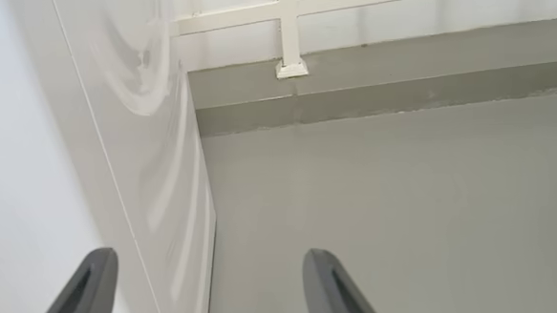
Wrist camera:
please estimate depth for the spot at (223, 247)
The depth is 76.1 cm.
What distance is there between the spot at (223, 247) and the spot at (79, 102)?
It comes to 52.1 cm.
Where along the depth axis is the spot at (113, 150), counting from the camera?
It's 32.1 cm away.
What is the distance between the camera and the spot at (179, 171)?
That's 54.9 cm.
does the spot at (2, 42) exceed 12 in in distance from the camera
no
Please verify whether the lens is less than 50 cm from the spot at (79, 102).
yes
